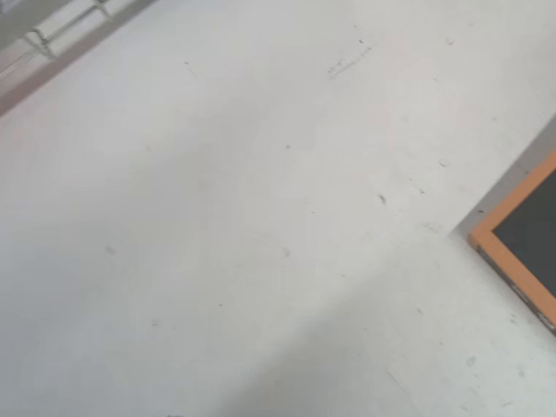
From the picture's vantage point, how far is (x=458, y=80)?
252 mm

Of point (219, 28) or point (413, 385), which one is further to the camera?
point (219, 28)

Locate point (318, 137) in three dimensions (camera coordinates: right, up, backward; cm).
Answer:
(2.3, 3.7, -26.5)

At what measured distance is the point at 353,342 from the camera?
0.230 m

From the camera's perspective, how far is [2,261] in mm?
300

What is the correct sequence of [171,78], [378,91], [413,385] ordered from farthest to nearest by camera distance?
1. [171,78]
2. [378,91]
3. [413,385]

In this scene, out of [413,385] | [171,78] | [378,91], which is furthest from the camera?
[171,78]

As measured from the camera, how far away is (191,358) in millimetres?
252

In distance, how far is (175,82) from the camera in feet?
0.999

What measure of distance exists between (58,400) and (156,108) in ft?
0.502

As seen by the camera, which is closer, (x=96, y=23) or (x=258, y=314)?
(x=258, y=314)

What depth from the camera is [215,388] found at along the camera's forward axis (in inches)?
9.62

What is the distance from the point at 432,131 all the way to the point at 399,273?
2.78 inches

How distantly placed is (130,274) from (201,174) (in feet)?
0.202

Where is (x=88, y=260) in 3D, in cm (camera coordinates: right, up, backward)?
(-10.2, -2.5, -28.4)

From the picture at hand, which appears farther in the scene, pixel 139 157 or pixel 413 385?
pixel 139 157

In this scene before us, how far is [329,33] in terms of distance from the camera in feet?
0.932

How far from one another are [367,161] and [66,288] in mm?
175

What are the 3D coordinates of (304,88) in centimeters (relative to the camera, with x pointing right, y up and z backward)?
(1.6, 6.5, -27.7)

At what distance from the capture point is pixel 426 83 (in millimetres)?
256

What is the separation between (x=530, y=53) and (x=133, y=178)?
0.754ft

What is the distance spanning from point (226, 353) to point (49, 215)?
135 mm

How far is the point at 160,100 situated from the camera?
303mm
